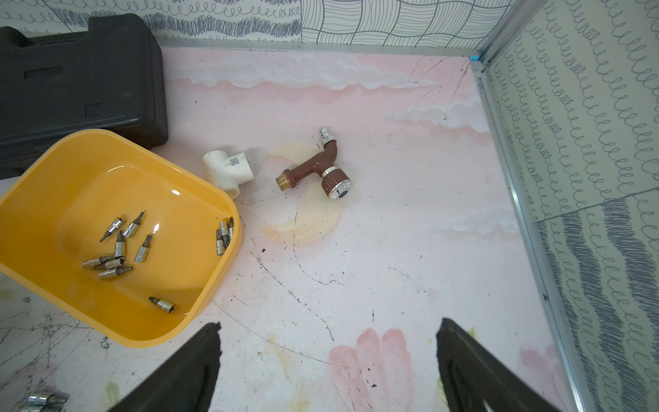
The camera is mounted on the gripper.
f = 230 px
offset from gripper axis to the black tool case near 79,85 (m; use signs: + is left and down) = (+0.320, -0.080)
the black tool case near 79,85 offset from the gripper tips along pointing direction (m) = 0.260
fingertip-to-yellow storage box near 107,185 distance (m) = 0.385
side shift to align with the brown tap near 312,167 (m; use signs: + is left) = +0.023
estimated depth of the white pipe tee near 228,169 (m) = 0.308
